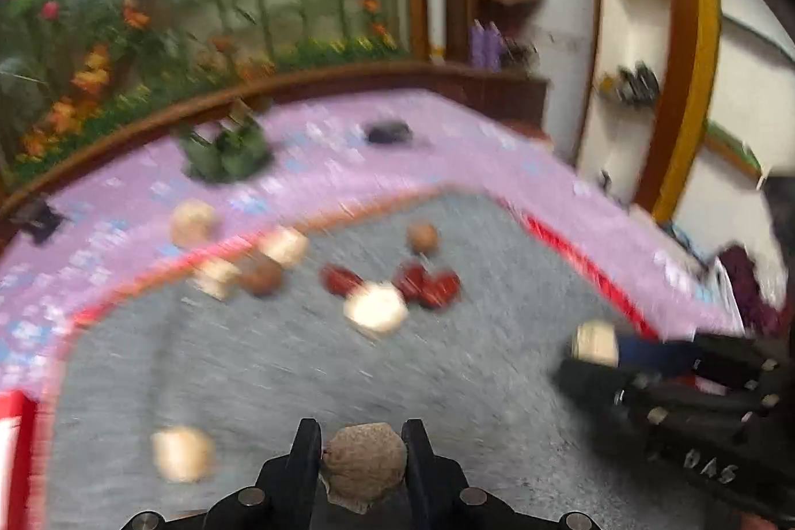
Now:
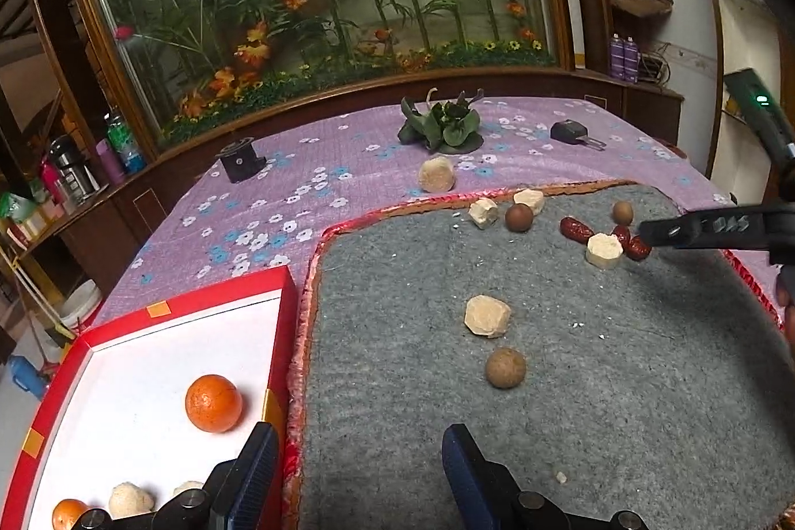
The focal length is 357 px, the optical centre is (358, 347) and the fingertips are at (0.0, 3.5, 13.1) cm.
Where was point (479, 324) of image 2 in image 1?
[168, 470]
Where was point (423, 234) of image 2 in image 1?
[150, 320]
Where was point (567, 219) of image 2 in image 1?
[328, 268]
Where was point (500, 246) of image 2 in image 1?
[236, 324]
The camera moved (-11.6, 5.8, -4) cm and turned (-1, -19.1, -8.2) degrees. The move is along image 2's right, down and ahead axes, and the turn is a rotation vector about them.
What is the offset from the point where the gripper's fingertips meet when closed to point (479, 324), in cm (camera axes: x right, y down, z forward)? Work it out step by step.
Match in image 1: (168, 470)
Lens distortion: too large to triangulate
Depth by eye ≈ 20.5 cm
Right of the camera ≈ 7.3 cm
Down from the camera ≈ -1.3 cm
From the fingertips = (right, down, depth) - fingertips = (7.3, -1.3, 20.5) - (0.0, 3.5, 13.1) = (7.3, -4.8, 7.4) cm
Would closing now pinch that exact spot? no
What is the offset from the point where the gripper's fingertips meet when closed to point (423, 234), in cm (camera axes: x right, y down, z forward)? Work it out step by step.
Match in image 1: (150, 320)
Lens distortion: too large to triangulate
Depth by eye ≈ 28.8 cm
Right of the camera ≈ 5.5 cm
Down from the camera ≈ -9.6 cm
From the fingertips = (right, down, depth) - fingertips = (5.5, -9.6, 28.8) - (0.0, 3.5, 13.1) = (5.5, -13.1, 15.7) cm
Would closing now pinch that exact spot? no
